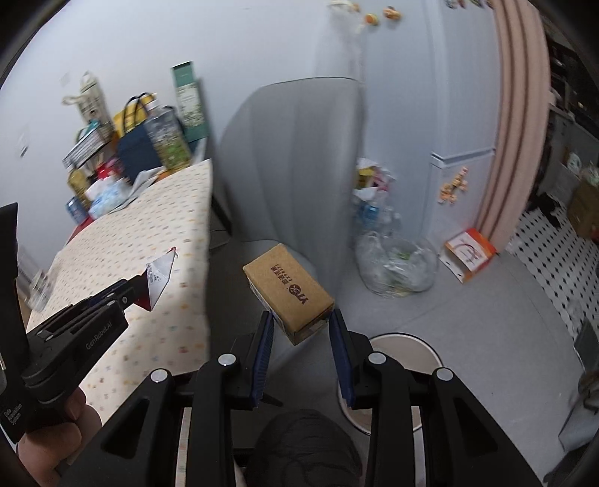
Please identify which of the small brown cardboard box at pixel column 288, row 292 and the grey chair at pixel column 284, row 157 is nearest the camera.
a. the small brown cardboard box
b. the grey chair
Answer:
a
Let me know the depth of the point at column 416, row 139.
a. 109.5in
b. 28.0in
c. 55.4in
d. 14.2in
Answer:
b
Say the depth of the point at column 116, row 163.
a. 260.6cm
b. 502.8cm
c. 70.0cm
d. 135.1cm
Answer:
c
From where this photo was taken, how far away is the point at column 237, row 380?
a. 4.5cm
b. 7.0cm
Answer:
b
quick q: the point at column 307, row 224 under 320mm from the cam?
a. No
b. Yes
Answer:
a
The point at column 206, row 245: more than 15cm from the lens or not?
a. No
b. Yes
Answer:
b
